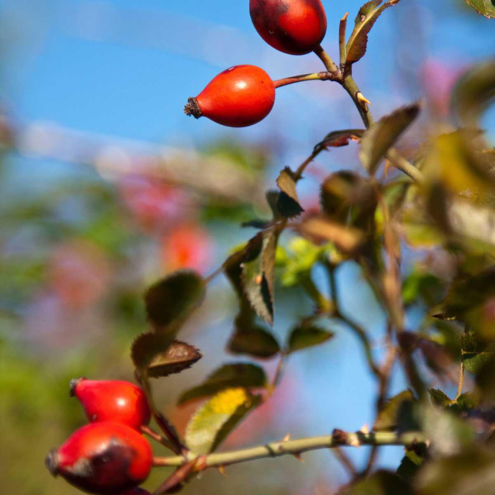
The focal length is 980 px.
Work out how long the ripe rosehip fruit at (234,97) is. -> About 23 millimeters.
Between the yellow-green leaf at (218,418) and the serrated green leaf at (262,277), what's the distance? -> About 38 millimeters.
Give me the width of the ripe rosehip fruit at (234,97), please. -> About 15 millimeters.
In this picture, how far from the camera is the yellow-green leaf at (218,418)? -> About 254 millimeters.
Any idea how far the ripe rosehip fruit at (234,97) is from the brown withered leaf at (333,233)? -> About 53 millimeters.
